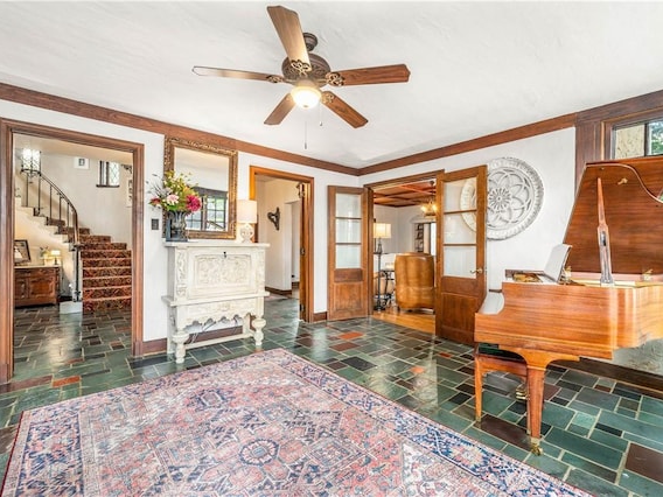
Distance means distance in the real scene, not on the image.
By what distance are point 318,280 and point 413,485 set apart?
3.62 meters

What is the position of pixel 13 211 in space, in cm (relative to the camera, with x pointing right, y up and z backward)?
(-291, 34, -294)

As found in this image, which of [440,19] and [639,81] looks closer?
[440,19]

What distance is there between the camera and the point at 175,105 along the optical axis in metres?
3.16

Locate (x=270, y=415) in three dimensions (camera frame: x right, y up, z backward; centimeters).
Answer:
(-43, -120, -218)

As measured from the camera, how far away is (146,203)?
351 centimetres

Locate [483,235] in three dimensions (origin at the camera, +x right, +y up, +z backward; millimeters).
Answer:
(1874, 162, -3573)

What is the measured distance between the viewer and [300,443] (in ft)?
6.08

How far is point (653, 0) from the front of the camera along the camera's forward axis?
1.58m

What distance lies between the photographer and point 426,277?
5.37 metres

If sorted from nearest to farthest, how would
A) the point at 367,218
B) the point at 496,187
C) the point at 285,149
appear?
1. the point at 496,187
2. the point at 285,149
3. the point at 367,218

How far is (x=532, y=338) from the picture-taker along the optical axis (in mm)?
1719

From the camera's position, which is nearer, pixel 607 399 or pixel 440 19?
pixel 440 19

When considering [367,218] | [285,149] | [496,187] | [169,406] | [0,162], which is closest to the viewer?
[169,406]

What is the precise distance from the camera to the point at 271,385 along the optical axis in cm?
266

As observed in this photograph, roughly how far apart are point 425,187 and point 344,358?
4844mm

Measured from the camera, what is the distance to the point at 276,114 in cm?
265

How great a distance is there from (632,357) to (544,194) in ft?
5.78

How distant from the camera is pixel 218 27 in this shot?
1980 mm

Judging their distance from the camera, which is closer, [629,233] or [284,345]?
[629,233]

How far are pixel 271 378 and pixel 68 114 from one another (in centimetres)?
327

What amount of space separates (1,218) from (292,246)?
5.51m

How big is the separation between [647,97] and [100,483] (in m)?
4.79
